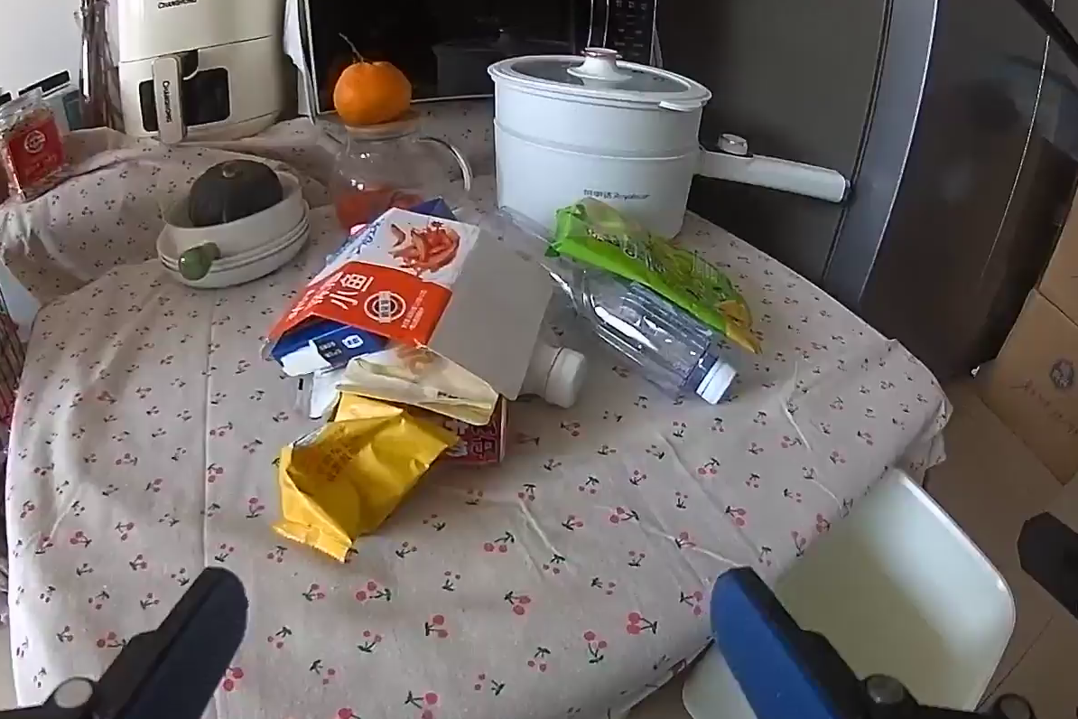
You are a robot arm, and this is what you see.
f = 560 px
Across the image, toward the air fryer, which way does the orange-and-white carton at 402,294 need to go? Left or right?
left
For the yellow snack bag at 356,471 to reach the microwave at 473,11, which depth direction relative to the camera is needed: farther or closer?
farther
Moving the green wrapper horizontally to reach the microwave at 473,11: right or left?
left
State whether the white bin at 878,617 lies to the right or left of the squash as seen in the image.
right
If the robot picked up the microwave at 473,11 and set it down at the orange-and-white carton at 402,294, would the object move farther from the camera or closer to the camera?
closer
